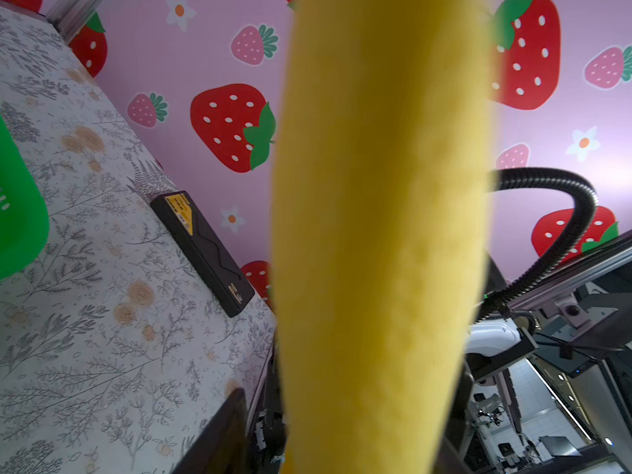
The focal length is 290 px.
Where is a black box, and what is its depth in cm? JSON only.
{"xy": [175, 208], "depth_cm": 53.9}
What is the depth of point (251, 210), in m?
0.691
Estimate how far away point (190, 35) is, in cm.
59.0
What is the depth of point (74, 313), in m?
0.333
